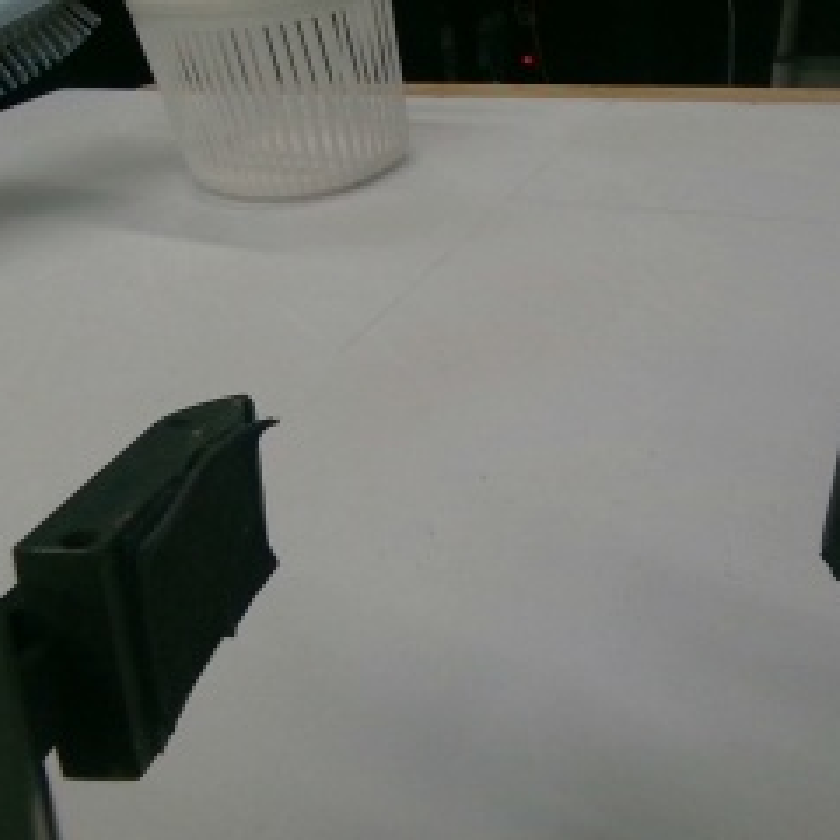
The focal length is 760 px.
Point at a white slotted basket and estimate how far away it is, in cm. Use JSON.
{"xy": [278, 75], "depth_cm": 33.8}
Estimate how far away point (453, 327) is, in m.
0.27
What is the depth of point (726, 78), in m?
1.60
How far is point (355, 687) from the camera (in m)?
0.16
